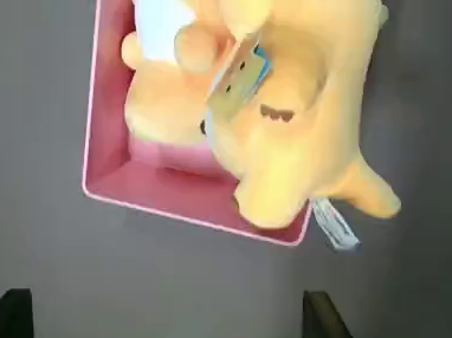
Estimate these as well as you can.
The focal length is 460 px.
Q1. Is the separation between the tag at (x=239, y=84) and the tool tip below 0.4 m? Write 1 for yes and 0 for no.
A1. 1

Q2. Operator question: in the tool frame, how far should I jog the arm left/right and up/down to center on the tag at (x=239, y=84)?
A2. right by 0.036 m and up by 0.074 m

